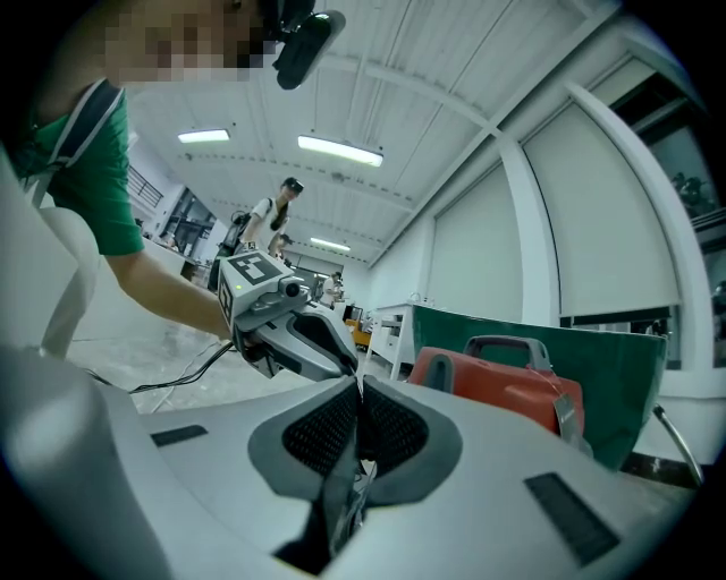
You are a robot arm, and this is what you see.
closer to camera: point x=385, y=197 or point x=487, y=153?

point x=487, y=153

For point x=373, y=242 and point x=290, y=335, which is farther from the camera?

point x=373, y=242

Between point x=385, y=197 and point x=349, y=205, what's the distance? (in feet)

~3.2 ft

